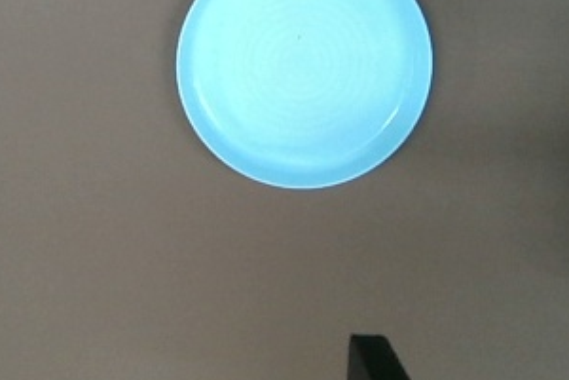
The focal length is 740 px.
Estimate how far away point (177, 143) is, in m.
0.585
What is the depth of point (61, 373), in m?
0.643
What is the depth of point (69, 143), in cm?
59.6
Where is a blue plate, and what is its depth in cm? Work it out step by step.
Position in the image: (304, 61)
Endpoints: (177, 63), (431, 63)
Size in pixels = 431 − 177 = 254 px
Real size ≈ 18.5 cm
Depth = focal length × real size / size in pixels = 740 × 18.5 / 254 = 53.9 cm
